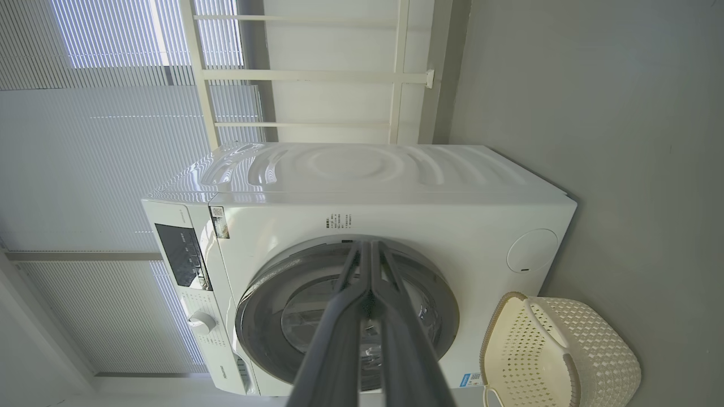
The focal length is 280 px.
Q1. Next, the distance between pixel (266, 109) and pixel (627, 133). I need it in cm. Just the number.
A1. 116.0

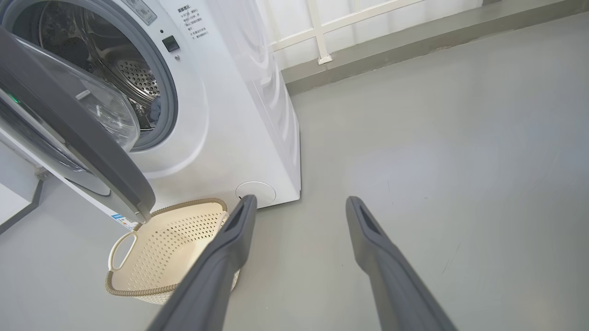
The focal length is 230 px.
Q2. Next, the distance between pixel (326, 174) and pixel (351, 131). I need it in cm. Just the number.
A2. 21.4

